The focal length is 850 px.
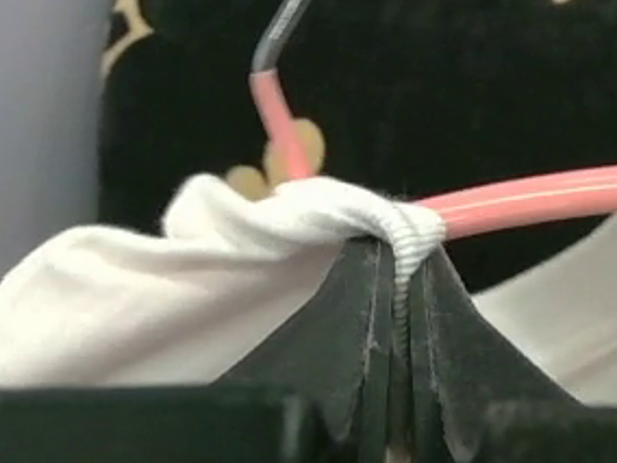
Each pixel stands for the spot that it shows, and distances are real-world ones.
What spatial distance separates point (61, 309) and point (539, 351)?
0.097 metres

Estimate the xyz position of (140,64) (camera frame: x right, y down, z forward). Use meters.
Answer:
(-0.125, -0.126, 0.646)

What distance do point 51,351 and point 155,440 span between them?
0.421ft

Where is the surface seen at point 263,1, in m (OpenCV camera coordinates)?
(-0.031, -0.162, 0.591)

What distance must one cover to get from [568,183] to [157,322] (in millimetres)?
78

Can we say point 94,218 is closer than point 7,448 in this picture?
No

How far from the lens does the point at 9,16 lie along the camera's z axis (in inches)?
28.01

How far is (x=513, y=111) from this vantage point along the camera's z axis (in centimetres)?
47.8

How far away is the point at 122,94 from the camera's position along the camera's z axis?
0.656 m

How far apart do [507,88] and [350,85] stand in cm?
10.3

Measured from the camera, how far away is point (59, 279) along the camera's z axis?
159 millimetres

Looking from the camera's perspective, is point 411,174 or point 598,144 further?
point 411,174

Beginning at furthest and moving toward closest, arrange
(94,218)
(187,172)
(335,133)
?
(94,218) > (187,172) > (335,133)

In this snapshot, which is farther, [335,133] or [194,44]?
[194,44]

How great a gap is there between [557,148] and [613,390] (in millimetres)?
304

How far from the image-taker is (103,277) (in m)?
0.156

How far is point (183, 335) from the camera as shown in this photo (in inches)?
6.06

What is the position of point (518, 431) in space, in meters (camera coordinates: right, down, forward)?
(0.008, 0.008, 0.034)

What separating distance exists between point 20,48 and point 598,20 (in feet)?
1.582

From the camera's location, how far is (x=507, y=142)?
47.9cm

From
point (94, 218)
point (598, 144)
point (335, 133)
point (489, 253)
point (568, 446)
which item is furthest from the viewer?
point (94, 218)

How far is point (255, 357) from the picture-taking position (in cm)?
9.0

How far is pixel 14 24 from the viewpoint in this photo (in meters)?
0.715
